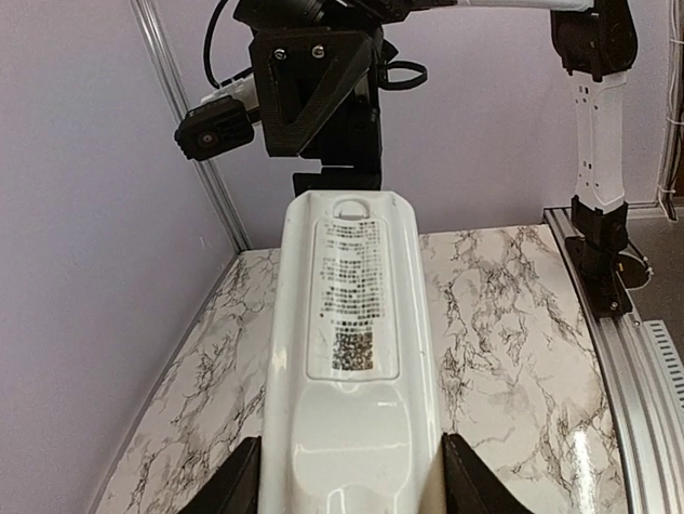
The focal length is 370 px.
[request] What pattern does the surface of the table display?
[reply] The table surface displays a marble-like pattern of dark, irregular veins on a pale background.
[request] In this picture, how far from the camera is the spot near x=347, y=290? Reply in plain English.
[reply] Looks like 10.5 cm.
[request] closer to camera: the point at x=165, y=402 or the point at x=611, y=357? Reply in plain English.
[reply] The point at x=611, y=357 is nearer.
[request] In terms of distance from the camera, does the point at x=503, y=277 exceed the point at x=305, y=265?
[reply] Yes
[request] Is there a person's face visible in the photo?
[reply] No, there is not.
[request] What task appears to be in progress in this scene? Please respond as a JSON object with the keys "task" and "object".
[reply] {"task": "holding an object in a gripper above or near a table", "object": "elongated white glossy item with a printed label"}
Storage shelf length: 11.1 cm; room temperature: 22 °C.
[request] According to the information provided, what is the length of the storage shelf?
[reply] 11.1 cm
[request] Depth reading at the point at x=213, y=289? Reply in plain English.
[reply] Maybe 78.4 cm.
